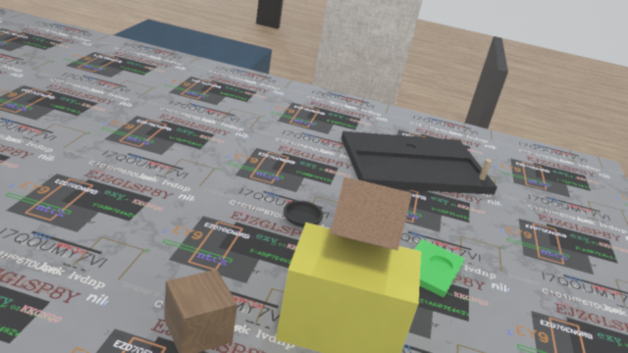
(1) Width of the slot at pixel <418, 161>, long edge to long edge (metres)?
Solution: 0.046
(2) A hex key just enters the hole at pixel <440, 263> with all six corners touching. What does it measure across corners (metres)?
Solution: 0.028
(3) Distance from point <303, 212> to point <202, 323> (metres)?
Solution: 0.259
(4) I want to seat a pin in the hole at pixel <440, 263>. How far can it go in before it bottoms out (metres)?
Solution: 0.005
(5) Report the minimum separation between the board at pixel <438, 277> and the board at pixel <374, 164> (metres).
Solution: 0.126
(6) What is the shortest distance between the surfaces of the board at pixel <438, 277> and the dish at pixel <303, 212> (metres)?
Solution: 0.115
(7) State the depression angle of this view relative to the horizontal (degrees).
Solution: 30
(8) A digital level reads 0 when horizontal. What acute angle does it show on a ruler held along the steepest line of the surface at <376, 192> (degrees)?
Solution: 58
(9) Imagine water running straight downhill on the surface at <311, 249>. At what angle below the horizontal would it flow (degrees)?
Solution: 0
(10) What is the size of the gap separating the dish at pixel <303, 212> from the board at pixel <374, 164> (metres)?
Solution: 0.102
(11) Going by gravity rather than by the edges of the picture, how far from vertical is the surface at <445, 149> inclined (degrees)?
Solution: 90
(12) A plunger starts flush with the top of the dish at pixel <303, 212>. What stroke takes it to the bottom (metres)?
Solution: 0.008
